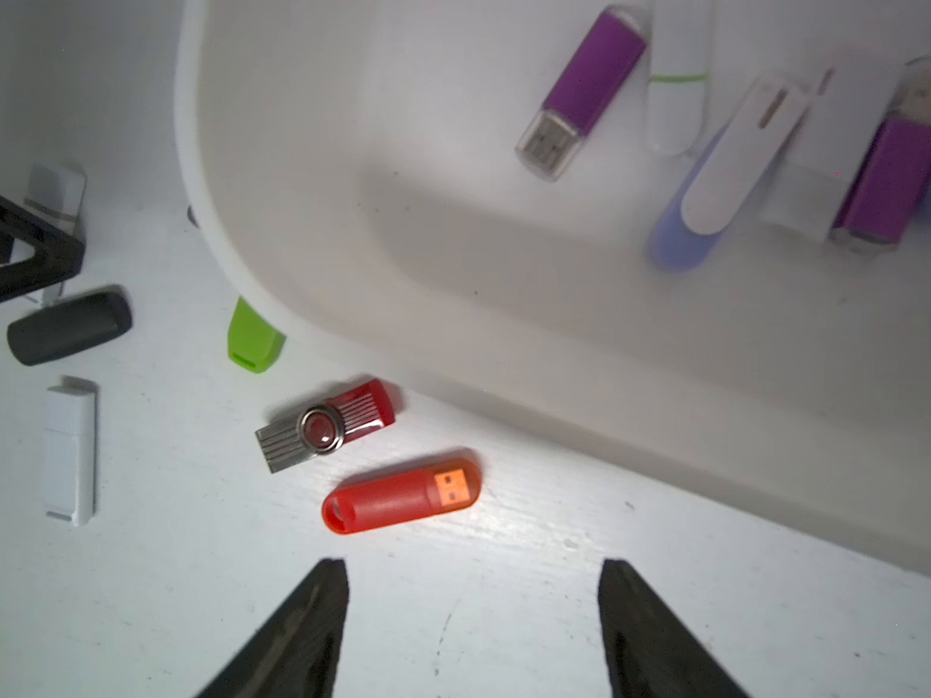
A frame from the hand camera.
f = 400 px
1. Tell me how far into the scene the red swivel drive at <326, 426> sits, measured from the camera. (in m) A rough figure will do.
approximately 0.15 m
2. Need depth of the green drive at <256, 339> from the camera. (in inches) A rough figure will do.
approximately 6 in
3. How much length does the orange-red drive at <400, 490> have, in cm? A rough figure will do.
approximately 6 cm
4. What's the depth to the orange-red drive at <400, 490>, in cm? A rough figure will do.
approximately 15 cm
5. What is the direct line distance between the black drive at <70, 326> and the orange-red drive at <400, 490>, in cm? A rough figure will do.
approximately 15 cm
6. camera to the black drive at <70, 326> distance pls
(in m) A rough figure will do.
approximately 0.16 m
